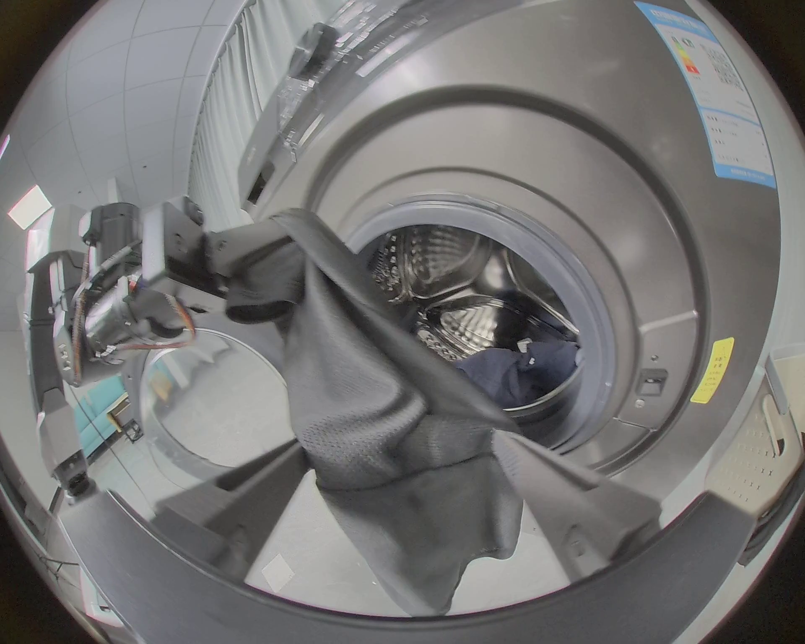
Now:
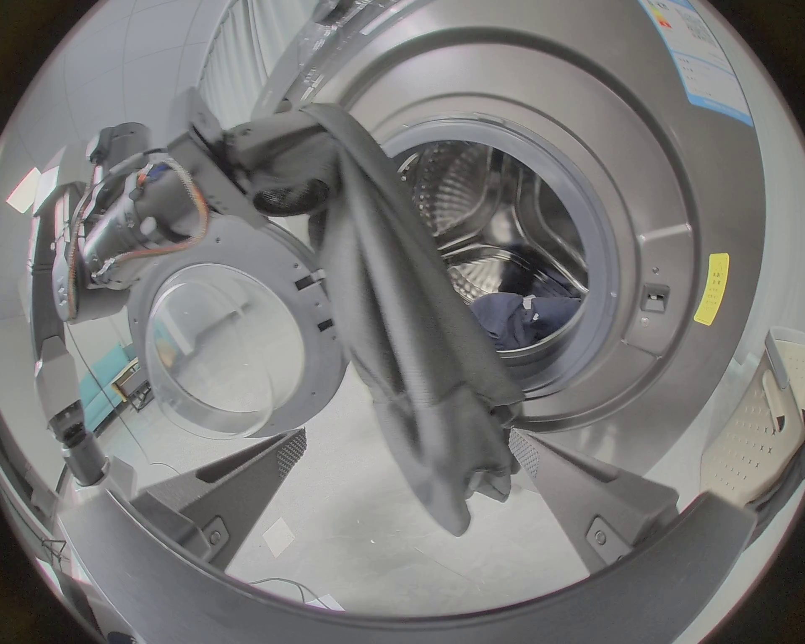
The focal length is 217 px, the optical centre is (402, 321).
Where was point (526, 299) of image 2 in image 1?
[521, 344]
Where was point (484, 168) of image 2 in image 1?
hidden
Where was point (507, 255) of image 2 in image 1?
[500, 303]
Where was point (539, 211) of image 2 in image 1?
hidden
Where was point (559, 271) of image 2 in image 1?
[552, 314]
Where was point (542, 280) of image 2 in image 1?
[536, 324]
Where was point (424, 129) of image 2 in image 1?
[410, 210]
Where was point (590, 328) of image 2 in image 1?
[583, 409]
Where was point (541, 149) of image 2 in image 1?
[538, 238]
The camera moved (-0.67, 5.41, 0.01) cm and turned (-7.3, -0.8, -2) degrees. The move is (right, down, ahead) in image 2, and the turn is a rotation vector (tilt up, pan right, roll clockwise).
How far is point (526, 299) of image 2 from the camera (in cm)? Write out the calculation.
In image 1: (521, 344)
Lens distortion: too large to triangulate
Estimated depth ~ 47.3 cm
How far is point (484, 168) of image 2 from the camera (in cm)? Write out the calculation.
In image 1: hidden, so can't triangulate
Estimated depth ~ 36.5 cm
